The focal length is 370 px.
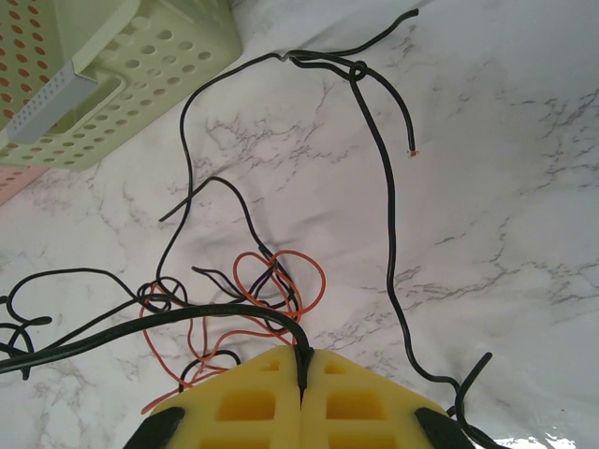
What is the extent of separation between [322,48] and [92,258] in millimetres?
262

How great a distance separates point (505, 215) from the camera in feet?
0.541

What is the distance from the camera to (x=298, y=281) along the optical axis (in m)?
0.218

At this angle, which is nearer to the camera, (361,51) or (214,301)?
(361,51)

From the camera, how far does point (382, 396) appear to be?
0.069m

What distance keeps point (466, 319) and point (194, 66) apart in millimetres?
216

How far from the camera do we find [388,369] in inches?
7.49

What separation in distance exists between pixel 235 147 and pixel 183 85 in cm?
5.7

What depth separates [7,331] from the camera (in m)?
0.402

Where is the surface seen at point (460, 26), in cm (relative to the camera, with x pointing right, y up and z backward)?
(7.7, 9.7, -17.6)

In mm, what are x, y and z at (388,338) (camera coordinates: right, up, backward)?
(46, -57, -191)

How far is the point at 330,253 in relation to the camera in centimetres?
20.8

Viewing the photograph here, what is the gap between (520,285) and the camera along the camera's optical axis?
16.1 centimetres

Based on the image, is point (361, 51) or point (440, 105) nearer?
point (440, 105)

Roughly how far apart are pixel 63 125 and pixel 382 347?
250 mm

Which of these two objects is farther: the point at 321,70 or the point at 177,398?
the point at 321,70

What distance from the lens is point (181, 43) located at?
211mm
